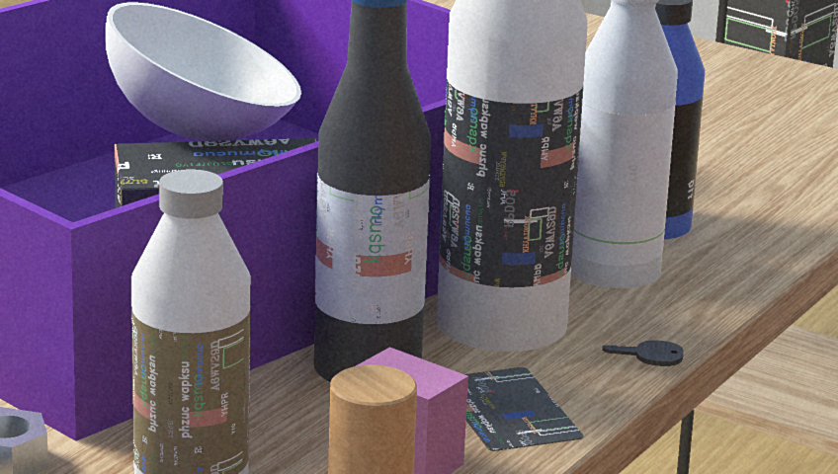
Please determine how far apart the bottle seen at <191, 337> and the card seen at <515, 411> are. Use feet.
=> I'd say 0.7 feet.
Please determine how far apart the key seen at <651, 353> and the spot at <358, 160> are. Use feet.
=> I'd say 0.7 feet.
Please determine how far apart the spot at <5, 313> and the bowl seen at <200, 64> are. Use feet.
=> I'd say 0.9 feet.
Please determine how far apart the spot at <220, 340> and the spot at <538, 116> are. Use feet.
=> I'd say 0.8 feet.
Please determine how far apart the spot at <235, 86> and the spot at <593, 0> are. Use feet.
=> I'd say 9.3 feet.
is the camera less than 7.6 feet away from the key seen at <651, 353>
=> Yep.
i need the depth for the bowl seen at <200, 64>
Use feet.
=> The bowl seen at <200, 64> sits about 4.9 feet away.
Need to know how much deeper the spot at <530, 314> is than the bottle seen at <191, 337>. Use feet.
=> That's about 0.7 feet.
